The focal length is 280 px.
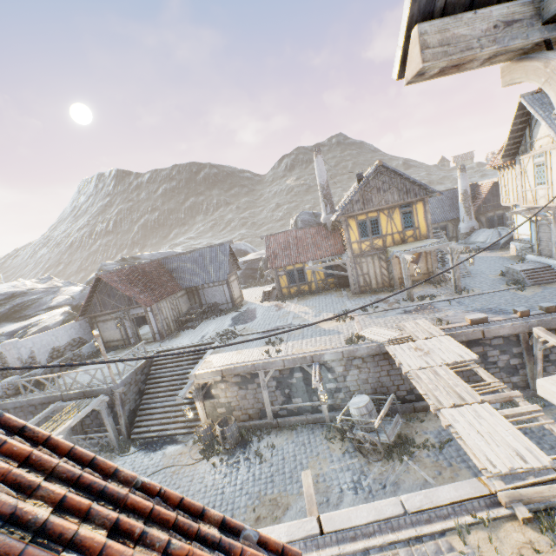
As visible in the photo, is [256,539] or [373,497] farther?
[373,497]

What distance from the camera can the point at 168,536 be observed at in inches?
89.8

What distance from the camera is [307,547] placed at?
545 cm

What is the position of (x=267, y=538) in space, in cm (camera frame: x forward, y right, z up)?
(271, -11, -253)

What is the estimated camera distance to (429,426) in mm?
11703

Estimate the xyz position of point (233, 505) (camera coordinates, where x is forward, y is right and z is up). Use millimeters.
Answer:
(10297, -1657, -8414)

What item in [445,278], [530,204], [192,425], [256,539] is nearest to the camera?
[256,539]

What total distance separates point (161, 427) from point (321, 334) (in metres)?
10.3

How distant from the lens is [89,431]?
15.7m

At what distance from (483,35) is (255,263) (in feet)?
120

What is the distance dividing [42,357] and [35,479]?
72.1ft

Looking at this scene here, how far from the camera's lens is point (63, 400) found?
629 inches

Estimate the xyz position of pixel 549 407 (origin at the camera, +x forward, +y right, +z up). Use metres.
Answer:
(11.27, 11.00, -5.26)

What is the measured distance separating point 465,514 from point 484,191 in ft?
103

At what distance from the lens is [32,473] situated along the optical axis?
7.18 ft

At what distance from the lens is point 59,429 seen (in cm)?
1234

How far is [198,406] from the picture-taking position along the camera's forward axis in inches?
567

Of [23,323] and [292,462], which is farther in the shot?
[23,323]

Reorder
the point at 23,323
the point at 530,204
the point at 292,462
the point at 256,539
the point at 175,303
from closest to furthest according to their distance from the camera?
1. the point at 256,539
2. the point at 292,462
3. the point at 530,204
4. the point at 175,303
5. the point at 23,323

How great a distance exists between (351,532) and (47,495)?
5.77 meters

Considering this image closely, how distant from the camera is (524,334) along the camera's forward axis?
11.8 metres

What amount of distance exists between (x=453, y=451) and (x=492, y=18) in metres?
12.9

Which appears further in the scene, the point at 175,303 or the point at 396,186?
the point at 175,303
